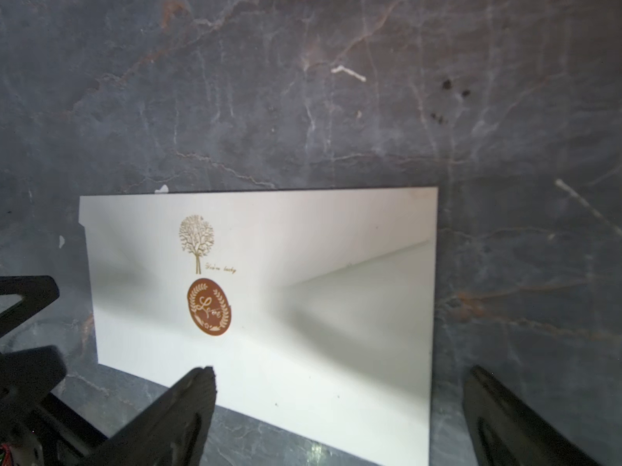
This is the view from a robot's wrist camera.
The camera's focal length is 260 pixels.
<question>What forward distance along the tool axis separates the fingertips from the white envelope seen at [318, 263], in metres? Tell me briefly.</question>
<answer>Roughly 0.034 m.</answer>
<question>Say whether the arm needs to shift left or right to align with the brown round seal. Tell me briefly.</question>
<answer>Left.</answer>
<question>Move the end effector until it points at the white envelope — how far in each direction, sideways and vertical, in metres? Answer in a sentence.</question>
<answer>Correction is 0.010 m left and 0.026 m up.</answer>
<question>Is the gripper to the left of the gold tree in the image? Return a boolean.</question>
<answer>False</answer>
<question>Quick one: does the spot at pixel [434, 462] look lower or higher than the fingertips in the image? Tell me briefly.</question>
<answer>In the image, the spot at pixel [434, 462] appears lower than the fingertips.</answer>
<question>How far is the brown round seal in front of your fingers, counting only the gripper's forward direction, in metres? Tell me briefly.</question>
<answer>0.047 m forward.</answer>
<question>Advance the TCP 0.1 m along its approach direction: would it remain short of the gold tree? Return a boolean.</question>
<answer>False</answer>
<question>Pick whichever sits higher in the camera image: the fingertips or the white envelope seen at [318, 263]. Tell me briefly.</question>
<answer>In the camera image, the white envelope seen at [318, 263] appears higher than the fingertips.</answer>
